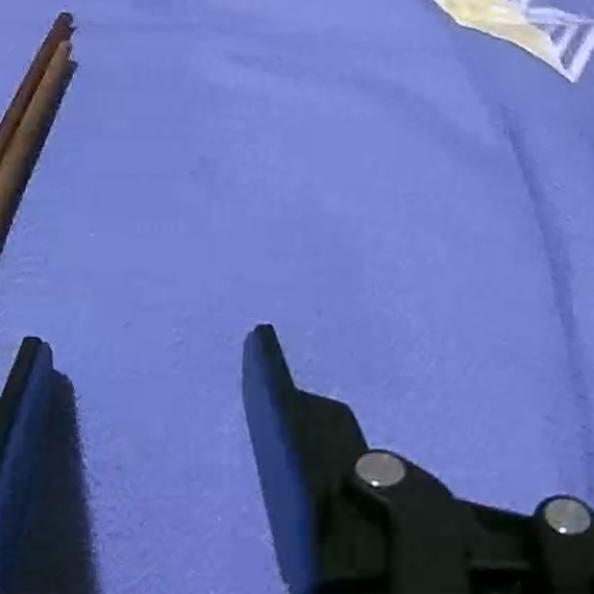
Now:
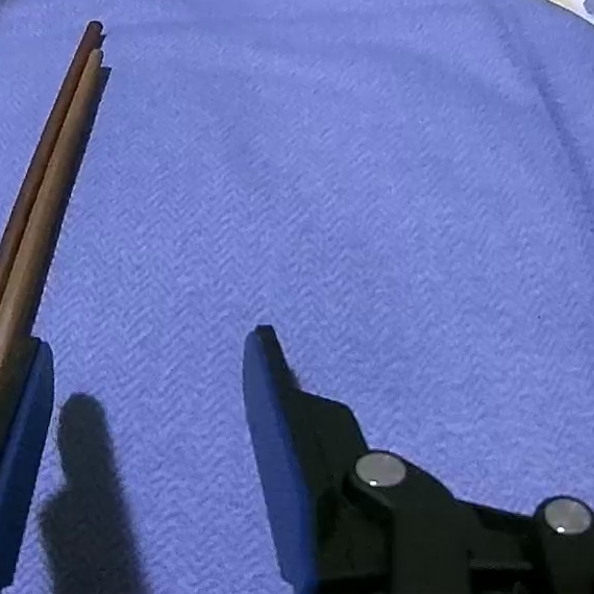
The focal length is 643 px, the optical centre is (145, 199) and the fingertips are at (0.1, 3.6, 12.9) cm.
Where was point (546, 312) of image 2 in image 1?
[507, 356]
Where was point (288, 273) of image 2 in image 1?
[251, 288]
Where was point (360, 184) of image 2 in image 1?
[329, 209]
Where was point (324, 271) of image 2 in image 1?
[289, 290]
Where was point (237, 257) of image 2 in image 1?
[198, 267]
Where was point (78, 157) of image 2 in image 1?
[37, 151]
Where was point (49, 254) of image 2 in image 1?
out of view
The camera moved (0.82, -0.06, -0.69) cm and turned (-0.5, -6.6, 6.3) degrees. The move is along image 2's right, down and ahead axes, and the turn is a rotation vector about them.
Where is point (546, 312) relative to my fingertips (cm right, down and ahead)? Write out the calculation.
Same point in image 1: (507, 356)
Lens distortion: too large to triangulate
Estimated depth: about 12.0 cm
Right of the camera: about 8.8 cm
Down from the camera: about 2.5 cm
Offset = (right, down, depth) - fingertips = (8.8, 2.5, 12.0) - (0.1, 3.6, 12.9) = (8.7, -1.1, -0.9) cm
Is that point where the fingertips would close? no
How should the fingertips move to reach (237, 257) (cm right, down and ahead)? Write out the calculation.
Same point in image 1: (198, 267)
Lens distortion: small
With the camera's turn undone = (198, 267) rotated by (0.5, 6.6, -6.3) degrees = (280, 252)
Disparity in x = 280 - 237 = 43 px
Pixels from centre = 280 - 145 = 135 px
Depth = (focal length * move right - pixels from centre * move ahead) / disparity = (643 * 0.82 - 135 * (-0.69)) / 43 = (527.26 - (-93.15)) / 43 = 620.41 / 43 = 14.4 cm
Right of the camera = (x - centre x) * depth / focal length = (237 - 145) * 14.4 / 643 = 2.1 cm
Down from the camera = (y - centre y) * depth / focal length = (257 - 199) * 14.4 / 643 = 1.3 cm
Offset = (right, down, depth) - fingertips = (2.1, 1.3, 14.4) - (0.1, 3.6, 12.9) = (2.0, -2.3, 1.5) cm
Is that point where the fingertips would close? no
